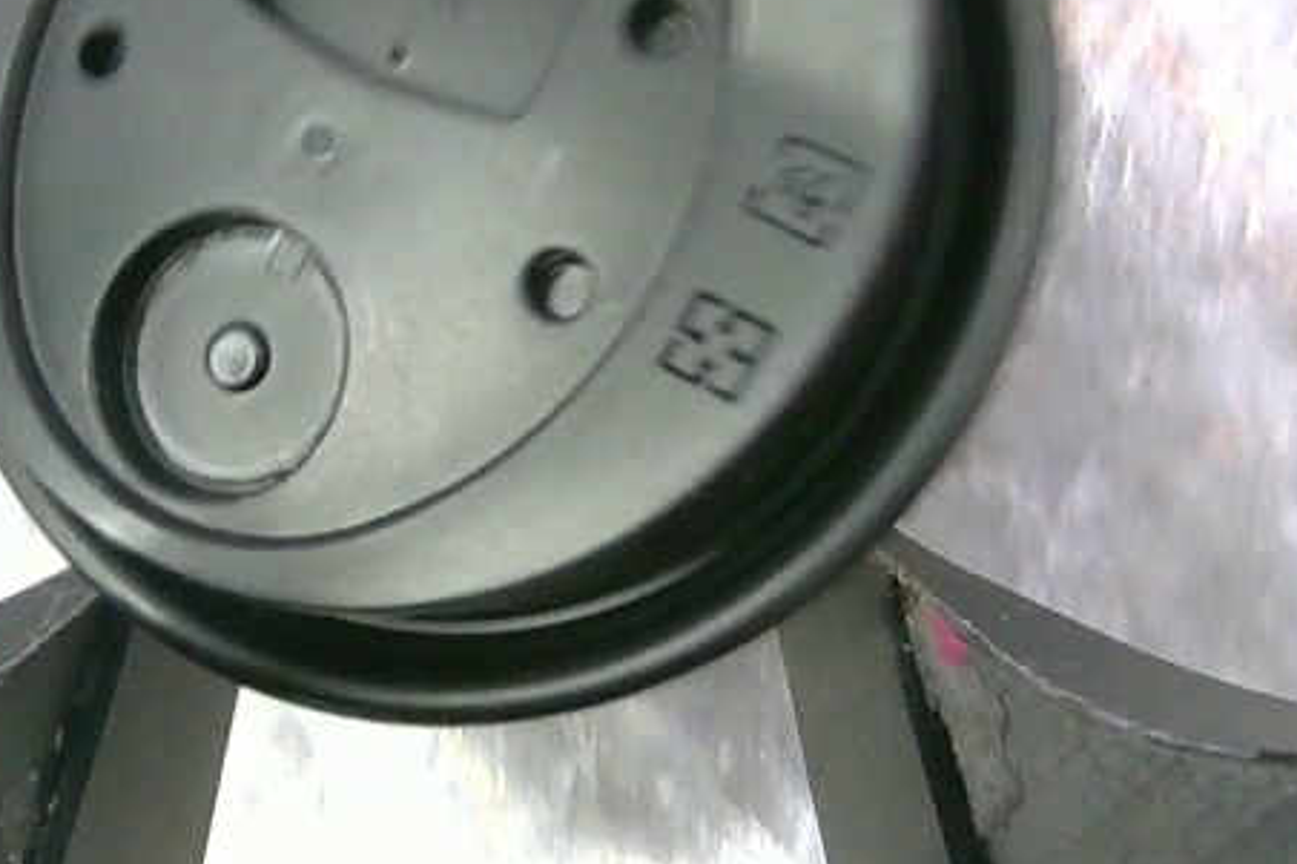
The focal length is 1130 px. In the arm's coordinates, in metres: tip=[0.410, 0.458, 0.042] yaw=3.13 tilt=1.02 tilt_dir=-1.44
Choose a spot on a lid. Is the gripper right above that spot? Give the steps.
Lid: pixel (506, 647)
Spot straight below the gripper: (511, 503)
Offset right in the image ≈ 0.017 m
Offset up in the image ≈ -0.010 m
Image right, in the arm's axes = (cos(yaw), sin(yaw)) = (cos(3.13), sin(3.13)) = (-1.000, 0.012)
Image up, in the arm's axes = (-sin(yaw), cos(yaw)) = (-0.012, -1.000)
Move = offset right × image right + offset up × image up = 0.017 × (-1.000, 0.012) + (-0.010) × (-0.012, -1.000) = (-0.017, 0.010) m
Target = tip + move = (0.410, 0.458) + (-0.017, 0.010) = (0.393, 0.468) m
Length of the move = √((-0.017)² + 0.010²) = 0.01972 m
Lined up (within 0.02 m)? 0.01972 < 0.02, so yes
